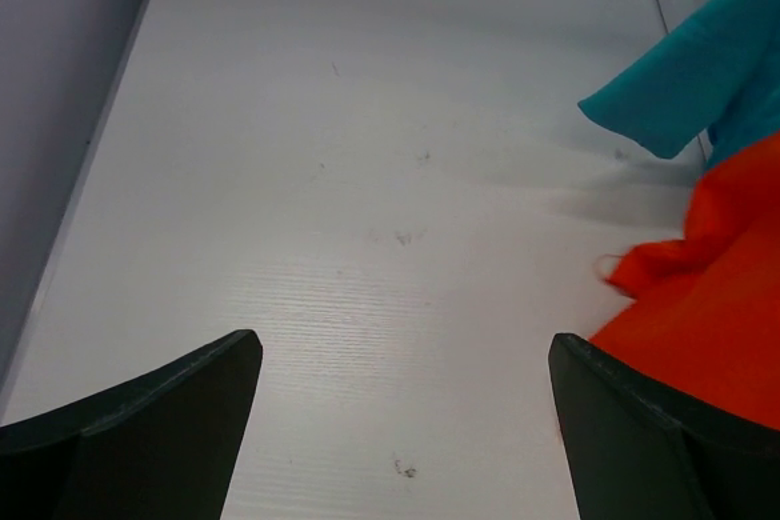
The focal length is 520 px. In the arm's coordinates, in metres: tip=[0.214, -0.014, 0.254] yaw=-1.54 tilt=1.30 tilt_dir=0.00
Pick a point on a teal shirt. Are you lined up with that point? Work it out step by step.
Teal shirt: at (763, 55)
Where the gripper would land if it went straight down: (373, 443)
Gap right in the picture ~ 0.256 m
Gap up in the picture ~ 0.249 m
Picture right, in the arm's axes = (cos(yaw), sin(yaw)) = (cos(-1.54), sin(-1.54)) = (0.031, -1.000)
Picture up, in the arm's axes = (-sin(yaw), cos(yaw)) = (1.000, 0.031)
Move = gap right * picture right + gap up * picture up = 0.256 * (0.031, -1.000) + 0.249 * (1.000, 0.031) = (0.257, -0.248) m
Goal = tip + move = (0.214, -0.014) + (0.257, -0.248) = (0.471, -0.262) m
Length of the move = sqrt(0.257**2 + (-0.248)**2) = 0.357 m
Lined up (within 0.02 m)? 0.357 >= 0.02, so no
